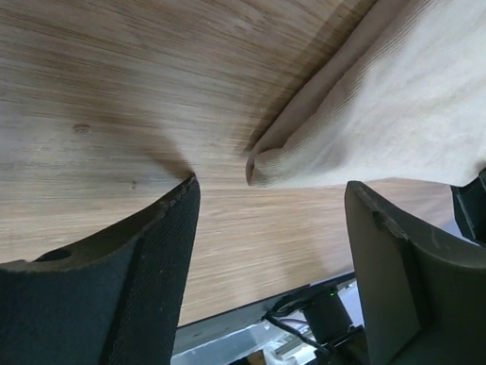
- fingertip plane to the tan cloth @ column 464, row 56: 4 cm
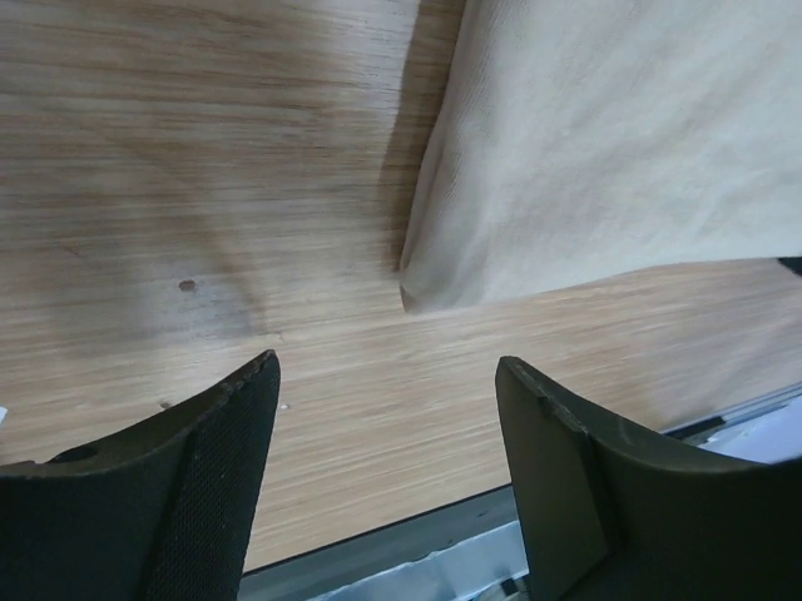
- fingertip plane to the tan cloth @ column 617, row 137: 4 cm
